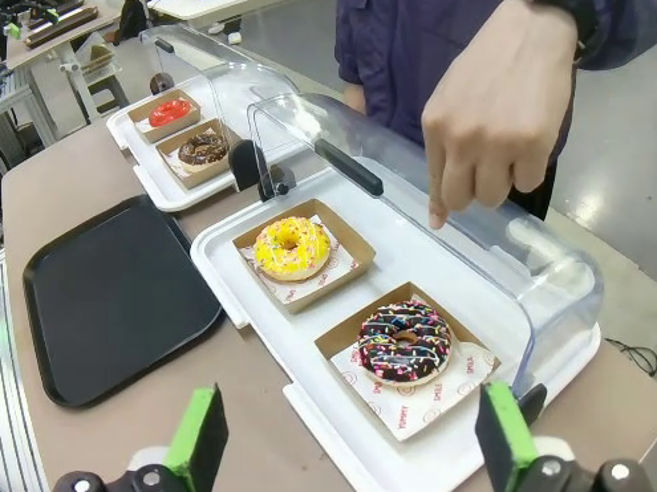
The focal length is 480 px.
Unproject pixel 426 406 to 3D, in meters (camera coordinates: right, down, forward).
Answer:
(0.095, 0.155, 0.440)

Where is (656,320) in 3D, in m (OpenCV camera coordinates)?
(1.087, 0.246, 1.316)

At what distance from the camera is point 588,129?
2.185m

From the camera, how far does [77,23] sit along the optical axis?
1985mm

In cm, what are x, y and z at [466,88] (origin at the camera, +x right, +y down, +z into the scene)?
(8.5, -9.7, 27.6)

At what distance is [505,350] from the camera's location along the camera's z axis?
0.474 m

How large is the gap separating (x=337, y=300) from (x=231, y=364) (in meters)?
0.143

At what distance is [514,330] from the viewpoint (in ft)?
1.606

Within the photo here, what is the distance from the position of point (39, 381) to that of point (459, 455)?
51.2cm

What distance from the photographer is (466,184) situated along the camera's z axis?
0.967 feet

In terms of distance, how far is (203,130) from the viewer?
856 mm

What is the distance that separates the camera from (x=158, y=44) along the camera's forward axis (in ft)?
2.522

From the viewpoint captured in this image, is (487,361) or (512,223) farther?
(487,361)

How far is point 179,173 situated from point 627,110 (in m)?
2.555

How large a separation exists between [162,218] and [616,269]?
59.22 inches

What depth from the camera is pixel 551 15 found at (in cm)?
26.0

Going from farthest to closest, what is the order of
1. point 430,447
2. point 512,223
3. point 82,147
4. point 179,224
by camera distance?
point 82,147 → point 179,224 → point 430,447 → point 512,223

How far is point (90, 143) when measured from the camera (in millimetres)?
957

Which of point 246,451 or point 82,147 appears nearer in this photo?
point 246,451

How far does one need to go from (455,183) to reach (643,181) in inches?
82.42

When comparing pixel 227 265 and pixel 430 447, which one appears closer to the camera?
pixel 430 447

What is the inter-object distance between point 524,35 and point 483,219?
0.519 feet

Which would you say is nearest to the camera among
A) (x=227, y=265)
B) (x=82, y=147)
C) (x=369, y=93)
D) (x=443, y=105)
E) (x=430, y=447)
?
(x=443, y=105)
